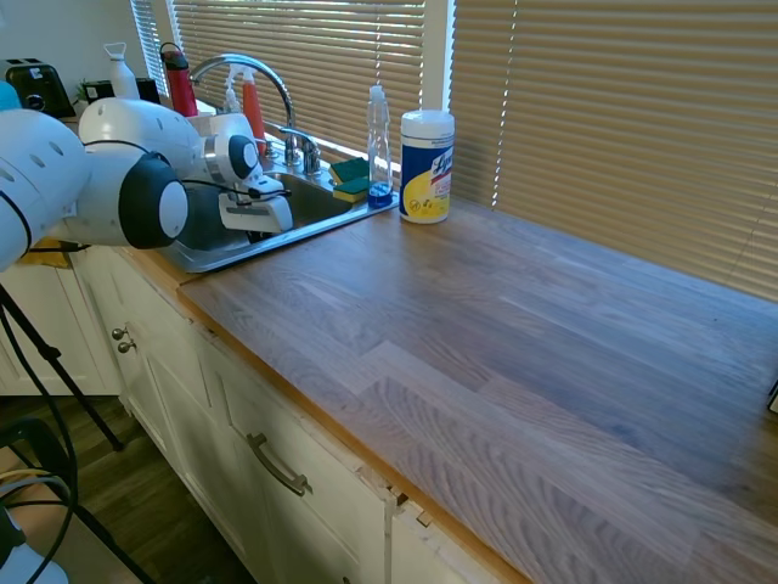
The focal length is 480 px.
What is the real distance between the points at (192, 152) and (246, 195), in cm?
31.6
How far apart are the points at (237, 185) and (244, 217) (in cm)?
9.0
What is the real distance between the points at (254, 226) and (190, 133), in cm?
39.3
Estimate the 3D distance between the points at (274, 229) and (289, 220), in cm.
4.0
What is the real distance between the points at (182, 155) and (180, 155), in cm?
0.4
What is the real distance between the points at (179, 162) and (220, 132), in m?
0.27
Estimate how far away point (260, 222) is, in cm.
105.8
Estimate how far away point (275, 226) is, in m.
1.04
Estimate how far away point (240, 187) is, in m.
1.01
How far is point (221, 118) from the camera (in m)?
0.95
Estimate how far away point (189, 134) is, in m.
0.69
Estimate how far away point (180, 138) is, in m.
0.69
